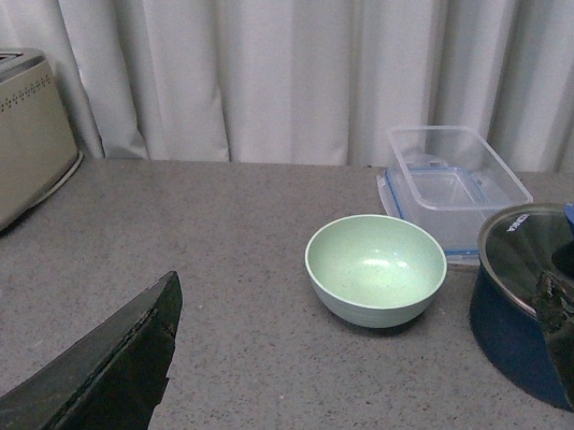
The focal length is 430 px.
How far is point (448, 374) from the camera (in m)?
0.367
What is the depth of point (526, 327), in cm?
32.6
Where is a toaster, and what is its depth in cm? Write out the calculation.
Position in the image: (24, 148)
Opposite edges: (25, 49), (25, 211)
Size in the image = 211 - 49 = 162 px
Real size ~ 23.0 cm
Depth = focal length * real size / size in the image = 430 * 23.0 / 162 = 61.0 cm
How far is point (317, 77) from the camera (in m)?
0.624
